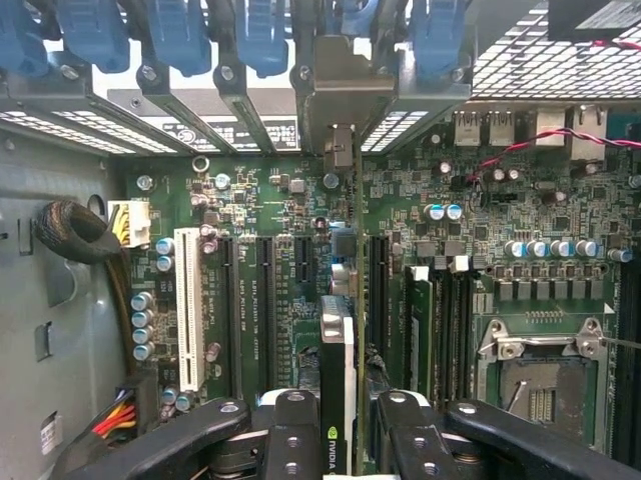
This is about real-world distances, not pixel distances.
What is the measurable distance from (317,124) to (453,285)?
12.2 centimetres

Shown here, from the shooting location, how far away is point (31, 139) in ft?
0.490

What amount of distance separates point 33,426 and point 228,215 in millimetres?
123

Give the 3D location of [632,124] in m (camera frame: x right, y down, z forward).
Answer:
(0.169, -0.065, 0.210)

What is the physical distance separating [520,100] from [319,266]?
0.127 meters

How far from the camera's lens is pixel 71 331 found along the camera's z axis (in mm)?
175

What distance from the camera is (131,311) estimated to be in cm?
21.4

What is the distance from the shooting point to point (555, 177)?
216 mm

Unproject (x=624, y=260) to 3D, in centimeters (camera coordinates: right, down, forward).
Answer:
(16.9, 0.9, 21.6)

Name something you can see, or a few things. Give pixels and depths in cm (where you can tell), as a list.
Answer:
- green motherboard [280, 209]: 21.5 cm
- metal bracket [347, 89]: 10.7 cm
- gpu [339, 389]

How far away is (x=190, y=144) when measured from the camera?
186mm

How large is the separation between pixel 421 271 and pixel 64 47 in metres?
0.166

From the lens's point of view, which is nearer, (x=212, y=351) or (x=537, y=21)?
(x=537, y=21)

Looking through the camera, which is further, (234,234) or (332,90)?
(234,234)

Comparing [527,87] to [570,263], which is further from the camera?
[570,263]

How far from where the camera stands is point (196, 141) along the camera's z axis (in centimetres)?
18.2

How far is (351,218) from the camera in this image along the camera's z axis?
21.5cm

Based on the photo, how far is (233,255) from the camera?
8.37 inches
